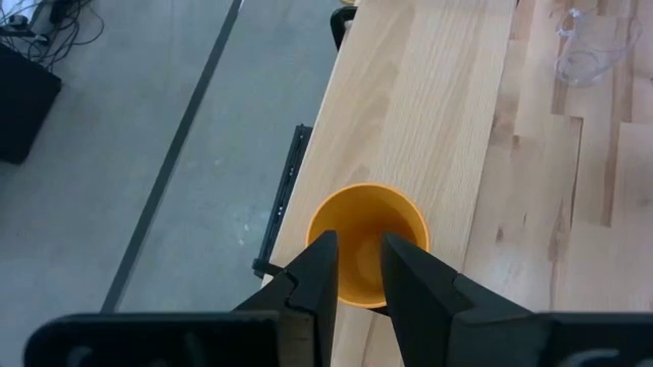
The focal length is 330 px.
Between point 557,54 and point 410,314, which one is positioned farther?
point 557,54

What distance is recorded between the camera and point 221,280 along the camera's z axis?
1375mm

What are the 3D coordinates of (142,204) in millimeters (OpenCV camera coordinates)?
(-911, 86, 1600)

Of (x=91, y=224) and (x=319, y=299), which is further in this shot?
(x=91, y=224)

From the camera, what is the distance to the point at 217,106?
1.664 m

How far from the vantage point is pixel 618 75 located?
48.3 cm

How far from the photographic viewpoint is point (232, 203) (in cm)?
147.4

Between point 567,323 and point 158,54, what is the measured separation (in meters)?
2.253

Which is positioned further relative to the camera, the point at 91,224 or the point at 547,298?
the point at 91,224

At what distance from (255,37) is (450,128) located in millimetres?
1640

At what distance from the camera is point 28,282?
162.7 centimetres

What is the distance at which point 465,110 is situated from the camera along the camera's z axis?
1.215 feet

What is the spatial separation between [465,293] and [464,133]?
0.332m

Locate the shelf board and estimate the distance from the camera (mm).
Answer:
(429, 121), 376 mm

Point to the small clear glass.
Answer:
(586, 56)

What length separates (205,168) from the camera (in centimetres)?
156.8

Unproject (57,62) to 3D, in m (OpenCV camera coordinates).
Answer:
(-1.746, -0.798, 2.099)

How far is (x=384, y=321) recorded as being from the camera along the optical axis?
45.8 centimetres

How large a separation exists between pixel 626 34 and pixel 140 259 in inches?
69.24
